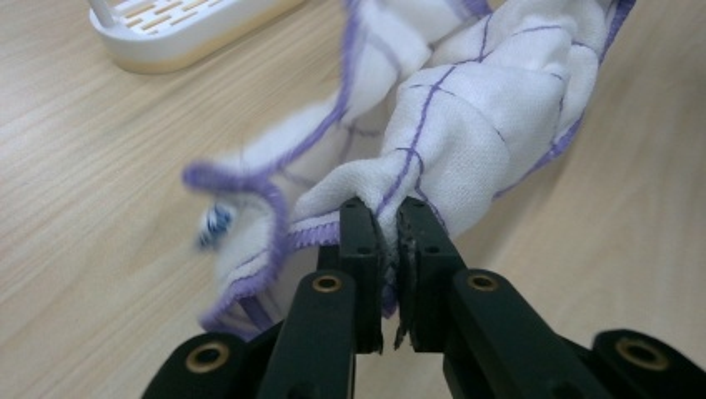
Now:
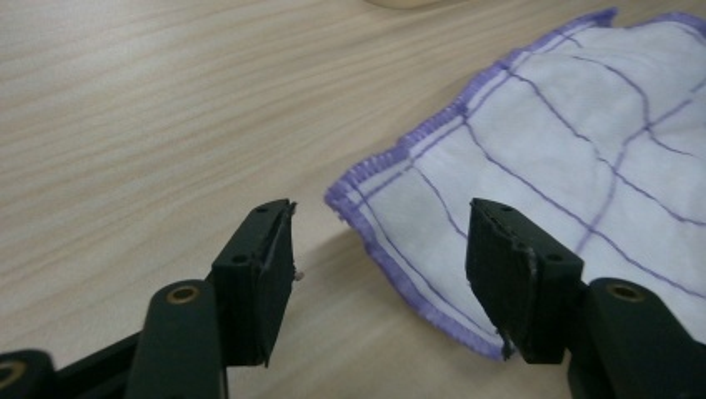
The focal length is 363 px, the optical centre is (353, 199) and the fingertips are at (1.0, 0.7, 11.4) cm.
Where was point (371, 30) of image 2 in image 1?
[148, 100]
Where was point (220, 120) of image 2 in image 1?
out of view
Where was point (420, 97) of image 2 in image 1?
[199, 148]
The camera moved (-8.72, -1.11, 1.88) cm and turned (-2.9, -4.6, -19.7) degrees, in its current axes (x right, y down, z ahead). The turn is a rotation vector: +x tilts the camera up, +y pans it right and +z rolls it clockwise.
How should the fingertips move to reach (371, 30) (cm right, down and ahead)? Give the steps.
Same point in image 1: (148, 100)
Lens distortion: small
Corrected for the turn = (148, 100) rotated by (2.9, 4.6, 19.7) degrees = (228, 27)
Disparity in x = 228 - 371 = -143 px
Pixels from centre = 228 - 353 = -125 px
Depth = (focal length * move right - pixels from centre * move ahead) / disparity = (363 * (-8.72) - (-125) * 1.88) / (-143) = (-3165.36 - (-235)) / (-143) = -2930.36 / (-143) = 20.5 cm
Right of the camera = (x - centre x) * depth / focal length = (371 - 353) * 20.5 / 363 = 1.0 cm
Down from the camera = (y - centre y) * depth / focal length = (30 - 199) * 20.5 / 363 = -9.5 cm
Offset = (right, down, depth) - fingertips = (1.0, -9.5, 20.5) - (1.0, 0.7, 11.4) = (0.0, -10.2, 9.1) cm
Would closing now pinch that exact spot? no
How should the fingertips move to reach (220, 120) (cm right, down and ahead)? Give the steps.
Same point in image 1: out of view, so can't triangulate
Depth: about 16.0 cm
Right of the camera = (x - centre x) * depth / focal length = (220 - 353) * 16.0 / 363 = -5.9 cm
Down from the camera = (y - centre y) * depth / focal length = (120 - 199) * 16.0 / 363 = -3.5 cm
Offset = (right, down, depth) - fingertips = (-5.9, -3.5, 16.0) - (1.0, 0.7, 11.4) = (-6.9, -4.2, 4.6) cm
Would closing now pinch that exact spot? no
